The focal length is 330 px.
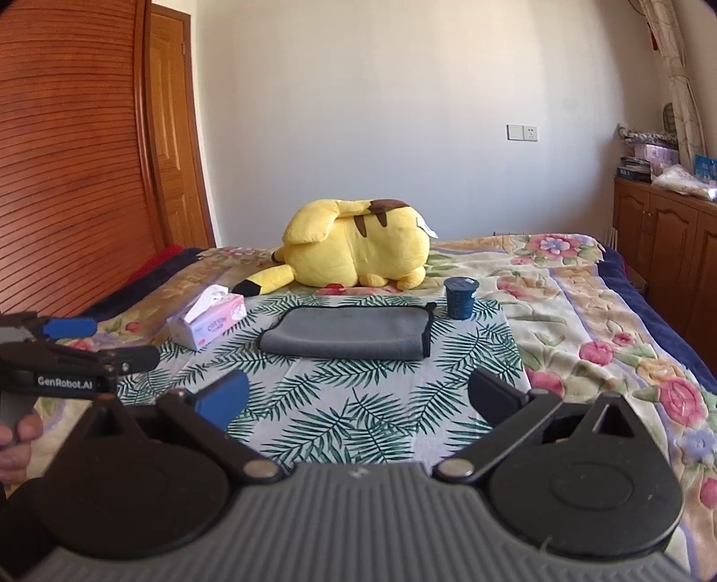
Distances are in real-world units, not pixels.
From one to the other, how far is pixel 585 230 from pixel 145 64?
2203mm

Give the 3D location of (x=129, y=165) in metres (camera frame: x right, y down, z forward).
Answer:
(-0.757, -0.423, 0.832)

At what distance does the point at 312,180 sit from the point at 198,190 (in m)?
0.750

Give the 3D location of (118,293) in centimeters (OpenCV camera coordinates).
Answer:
(-69.6, -0.4, 77.0)

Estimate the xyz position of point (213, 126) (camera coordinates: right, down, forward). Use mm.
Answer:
(-932, -1066, 1763)

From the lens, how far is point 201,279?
90.8 centimetres

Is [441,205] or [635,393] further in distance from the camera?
[441,205]

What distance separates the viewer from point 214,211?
201.0 centimetres

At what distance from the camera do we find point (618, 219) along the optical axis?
54.77 inches

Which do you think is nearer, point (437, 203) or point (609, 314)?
point (609, 314)

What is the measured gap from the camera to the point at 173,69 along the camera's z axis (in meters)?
1.430

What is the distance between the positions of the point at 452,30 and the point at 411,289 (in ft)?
4.883

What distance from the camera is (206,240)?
1.961m

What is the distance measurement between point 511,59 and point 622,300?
141.2 cm

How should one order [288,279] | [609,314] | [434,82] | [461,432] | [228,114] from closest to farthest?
[461,432] < [609,314] < [288,279] < [434,82] < [228,114]

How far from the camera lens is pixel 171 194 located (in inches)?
63.86

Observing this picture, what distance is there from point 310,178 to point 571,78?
1596mm

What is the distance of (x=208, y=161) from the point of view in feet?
6.149

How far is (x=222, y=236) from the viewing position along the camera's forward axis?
208.0cm

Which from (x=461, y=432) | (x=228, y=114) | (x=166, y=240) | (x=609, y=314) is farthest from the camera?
(x=228, y=114)

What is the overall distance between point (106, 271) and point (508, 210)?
1806mm

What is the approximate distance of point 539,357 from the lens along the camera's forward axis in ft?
1.636

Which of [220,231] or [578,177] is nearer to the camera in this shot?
[578,177]
